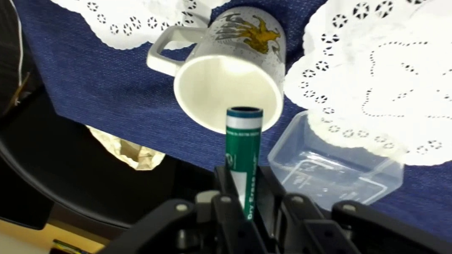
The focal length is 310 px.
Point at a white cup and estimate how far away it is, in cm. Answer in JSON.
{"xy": [232, 73], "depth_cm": 32.4}
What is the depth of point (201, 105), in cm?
29.7
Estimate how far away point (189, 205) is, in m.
0.12
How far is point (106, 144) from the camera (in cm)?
81.4
